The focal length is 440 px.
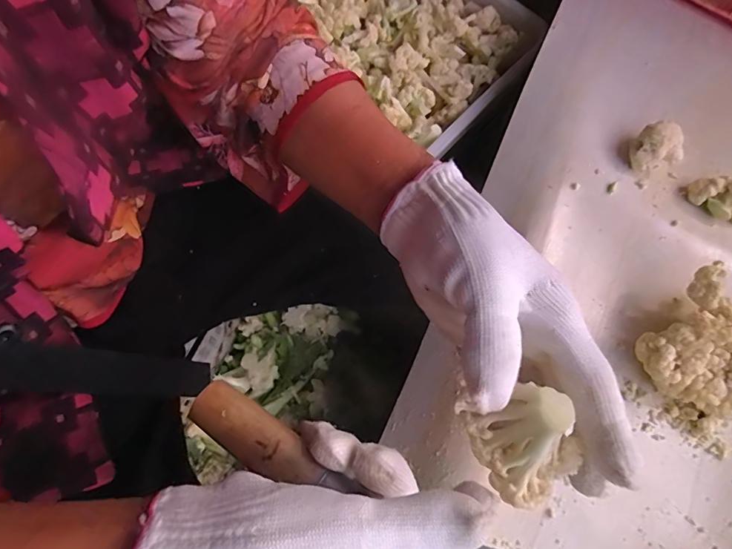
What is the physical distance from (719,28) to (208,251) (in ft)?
2.33

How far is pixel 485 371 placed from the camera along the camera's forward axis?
200 millimetres

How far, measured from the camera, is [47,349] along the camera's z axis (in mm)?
306

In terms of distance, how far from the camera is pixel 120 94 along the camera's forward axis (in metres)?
0.25

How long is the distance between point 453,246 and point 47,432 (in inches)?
11.87

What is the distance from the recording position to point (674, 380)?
0.40 m

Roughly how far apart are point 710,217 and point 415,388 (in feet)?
1.24

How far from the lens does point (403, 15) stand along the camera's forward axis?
2.110 feet

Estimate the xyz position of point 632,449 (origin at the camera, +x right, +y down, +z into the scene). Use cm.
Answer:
(12.0, 7.8, 19.7)

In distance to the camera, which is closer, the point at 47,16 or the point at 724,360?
the point at 47,16

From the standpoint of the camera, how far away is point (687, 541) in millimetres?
388

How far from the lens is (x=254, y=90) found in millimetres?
301

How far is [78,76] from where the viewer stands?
22.3 cm

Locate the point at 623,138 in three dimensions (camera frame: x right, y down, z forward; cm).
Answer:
(30.3, -16.0, 51.7)

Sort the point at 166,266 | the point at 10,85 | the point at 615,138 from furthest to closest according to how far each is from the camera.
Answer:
the point at 615,138 > the point at 166,266 > the point at 10,85

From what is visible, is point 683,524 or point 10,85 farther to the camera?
point 683,524

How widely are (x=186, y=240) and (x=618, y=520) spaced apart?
451 mm

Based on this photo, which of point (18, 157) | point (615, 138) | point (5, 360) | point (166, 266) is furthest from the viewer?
point (615, 138)

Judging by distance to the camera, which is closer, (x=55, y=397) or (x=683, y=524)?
(x=55, y=397)

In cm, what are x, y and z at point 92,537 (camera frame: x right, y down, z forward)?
(-11.4, 10.9, 18.1)

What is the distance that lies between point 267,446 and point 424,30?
63.3 centimetres

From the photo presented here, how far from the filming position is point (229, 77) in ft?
0.95

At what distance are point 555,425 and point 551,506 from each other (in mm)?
244
